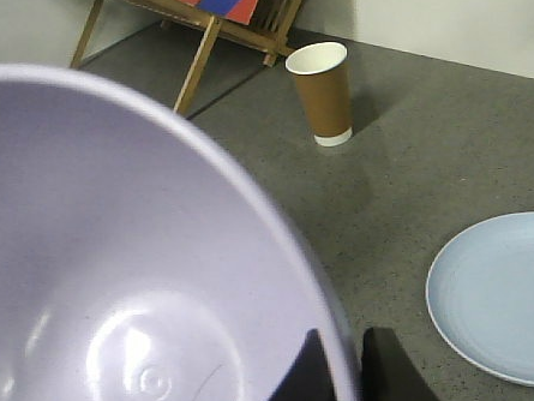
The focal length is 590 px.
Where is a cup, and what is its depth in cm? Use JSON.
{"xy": [318, 65], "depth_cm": 86.4}
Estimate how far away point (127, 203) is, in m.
0.15
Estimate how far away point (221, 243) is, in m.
0.15
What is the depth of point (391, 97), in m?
0.97
